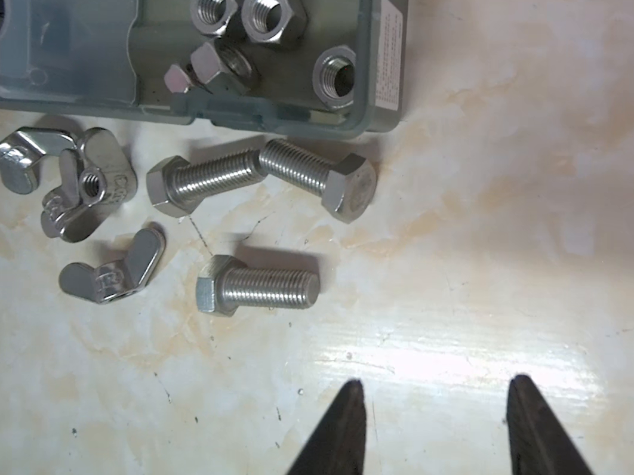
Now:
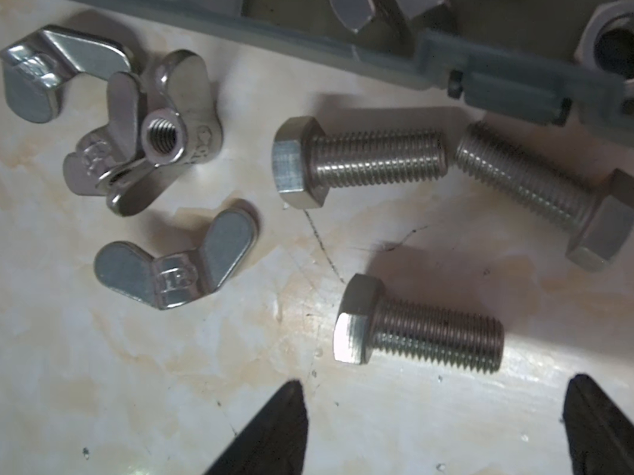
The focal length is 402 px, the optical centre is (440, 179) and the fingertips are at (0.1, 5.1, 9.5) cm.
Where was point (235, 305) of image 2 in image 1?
[157, 298]
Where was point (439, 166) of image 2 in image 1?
[252, 173]
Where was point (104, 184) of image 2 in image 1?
[59, 224]
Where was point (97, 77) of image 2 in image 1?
[54, 156]
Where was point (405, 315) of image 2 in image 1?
[243, 277]
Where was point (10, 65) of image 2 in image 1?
out of view
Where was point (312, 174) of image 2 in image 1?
[176, 192]
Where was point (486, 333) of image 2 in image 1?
[296, 281]
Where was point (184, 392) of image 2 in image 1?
[133, 370]
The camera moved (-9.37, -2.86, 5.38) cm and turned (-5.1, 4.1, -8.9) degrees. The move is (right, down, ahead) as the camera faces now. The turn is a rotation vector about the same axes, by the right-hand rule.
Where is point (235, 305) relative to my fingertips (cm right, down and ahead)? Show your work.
Match in image 1: (157, 298)
Lens distortion: small
With the camera's turn undone = (157, 298) rotated by (5.1, -4.1, 8.9) degrees = (104, 217)
Shift in x = 104 - 235 = -131 px
Pixels from centre = 104 - 440 = -336 px
Depth = (focal length · move right - pixels from centre · move ahead) / shift = (402 · (-9.37) - (-336) · 5.38) / (-131) = (-3766.74 - (-1807.68)) / (-131) = -1959.06 / (-131) = 15.0 cm
Right of the camera ≈ -7.6 cm
Down from the camera ≈ 4.4 cm
Offset = (right, down, depth) - fingertips = (-7.6, 4.4, 15.0) - (0.1, 5.1, 9.5) = (-7.7, -0.7, 5.5) cm
Is that point where the fingertips would close? no
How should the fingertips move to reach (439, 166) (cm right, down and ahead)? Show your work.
Match in image 1: (252, 173)
Lens distortion: small
With the camera's turn undone = (252, 173) rotated by (5.1, -4.1, 8.9) degrees = (220, 104)
Shift in x = 220 - 439 = -219 px
Pixels from centre = 220 - 440 = -220 px
Depth = (focal length · move right - pixels from centre · move ahead) / shift = (402 · (-9.37) - (-220) · 5.38) / (-219) = (-3766.74 - (-1183.6)) / (-219) = -2583.14 / (-219) = 11.8 cm
Right of the camera = (x - centre x) · depth / focal length = (439 - 440) · 11.8 / 402 = 0.0 cm
Down from the camera = (y - centre y) · depth / focal length = (166 - 179) · 11.8 / 402 = -0.4 cm
Offset = (right, down, depth) - fingertips = (0.0, -0.4, 11.8) - (0.1, 5.1, 9.5) = (-0.1, -5.5, 2.3) cm
Is that point where the fingertips would close? no
